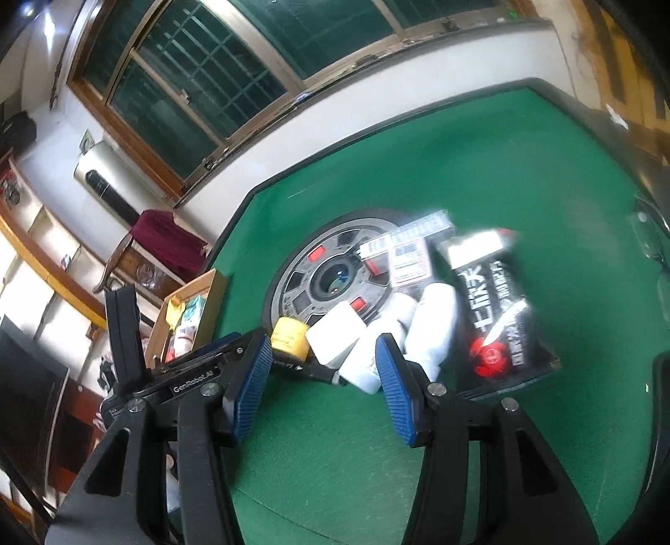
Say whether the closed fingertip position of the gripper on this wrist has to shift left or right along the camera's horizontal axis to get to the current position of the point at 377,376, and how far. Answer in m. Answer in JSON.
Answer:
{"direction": "right", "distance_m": 0.036}

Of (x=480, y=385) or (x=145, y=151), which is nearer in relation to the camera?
(x=480, y=385)

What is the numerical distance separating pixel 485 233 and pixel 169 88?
1824 millimetres

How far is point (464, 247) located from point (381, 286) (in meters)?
0.097

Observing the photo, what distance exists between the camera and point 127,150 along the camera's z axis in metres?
1.366

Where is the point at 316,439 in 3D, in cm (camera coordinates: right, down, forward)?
(-0.5, 13.6, 18.6)

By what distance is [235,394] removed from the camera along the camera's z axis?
7.5 cm

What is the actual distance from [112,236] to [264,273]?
6.079 ft

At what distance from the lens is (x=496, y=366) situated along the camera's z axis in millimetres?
121

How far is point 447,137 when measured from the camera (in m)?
0.337

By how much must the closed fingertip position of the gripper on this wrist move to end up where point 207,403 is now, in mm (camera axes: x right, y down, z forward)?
(-37, 4, -60)

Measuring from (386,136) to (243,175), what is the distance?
4.112 ft

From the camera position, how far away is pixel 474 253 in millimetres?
155

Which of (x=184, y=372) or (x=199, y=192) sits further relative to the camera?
(x=199, y=192)

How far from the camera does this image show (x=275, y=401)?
0.772 ft

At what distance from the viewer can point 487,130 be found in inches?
11.33

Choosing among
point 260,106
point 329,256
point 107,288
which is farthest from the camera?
point 260,106

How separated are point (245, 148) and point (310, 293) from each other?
134.8 cm

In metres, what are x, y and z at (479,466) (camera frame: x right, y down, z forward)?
(0.098, 0.118, 0.106)

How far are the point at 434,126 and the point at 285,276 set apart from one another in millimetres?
373

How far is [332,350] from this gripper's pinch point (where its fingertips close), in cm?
8.0

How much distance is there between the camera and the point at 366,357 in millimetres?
175

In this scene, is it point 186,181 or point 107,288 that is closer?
point 107,288

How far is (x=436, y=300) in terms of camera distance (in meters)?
0.166

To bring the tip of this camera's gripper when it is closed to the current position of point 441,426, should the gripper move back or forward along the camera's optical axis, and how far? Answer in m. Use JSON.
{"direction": "back", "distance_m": 0.070}

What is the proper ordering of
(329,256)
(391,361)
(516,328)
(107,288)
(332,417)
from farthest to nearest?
(107,288)
(329,256)
(332,417)
(516,328)
(391,361)

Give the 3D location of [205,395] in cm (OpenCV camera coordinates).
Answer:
(-3.8, 3.9, 7.2)
